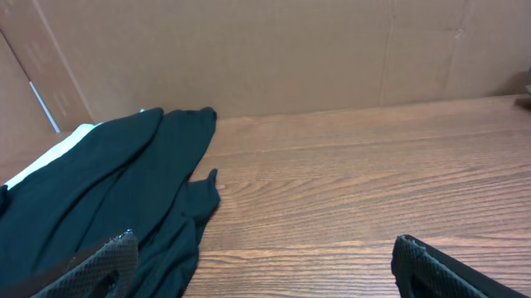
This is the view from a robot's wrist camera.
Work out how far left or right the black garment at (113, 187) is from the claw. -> left by 21.3 centimetres
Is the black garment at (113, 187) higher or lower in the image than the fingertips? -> higher
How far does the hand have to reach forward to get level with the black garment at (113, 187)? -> 24.0 centimetres
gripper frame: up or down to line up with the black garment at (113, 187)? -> down
